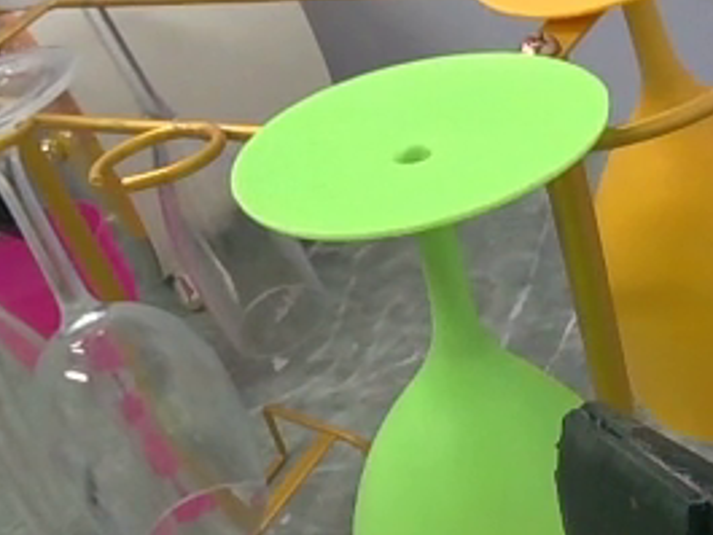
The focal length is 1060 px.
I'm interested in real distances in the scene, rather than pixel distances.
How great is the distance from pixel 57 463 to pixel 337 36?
1.921 feet

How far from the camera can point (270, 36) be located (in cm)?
70.6

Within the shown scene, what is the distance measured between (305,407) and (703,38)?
356 mm

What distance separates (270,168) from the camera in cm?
21.3

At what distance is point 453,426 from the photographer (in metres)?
0.24

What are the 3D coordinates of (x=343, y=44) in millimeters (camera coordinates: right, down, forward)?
(-12, -183, 877)

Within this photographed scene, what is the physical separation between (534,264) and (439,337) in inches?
19.08

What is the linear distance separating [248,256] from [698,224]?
0.55 m

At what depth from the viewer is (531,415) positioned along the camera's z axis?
0.24m

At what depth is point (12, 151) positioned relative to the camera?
30.5cm

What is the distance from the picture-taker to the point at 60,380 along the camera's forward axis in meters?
0.35

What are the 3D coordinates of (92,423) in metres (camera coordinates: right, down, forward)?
(-0.088, 0.052, 0.345)

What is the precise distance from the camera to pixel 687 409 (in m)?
0.34

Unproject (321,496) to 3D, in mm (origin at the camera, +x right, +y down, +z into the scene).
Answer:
(-21, 133, 613)

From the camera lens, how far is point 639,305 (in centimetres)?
32.1

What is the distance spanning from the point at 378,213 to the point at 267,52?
21.00 inches

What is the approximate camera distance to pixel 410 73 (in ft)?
0.79
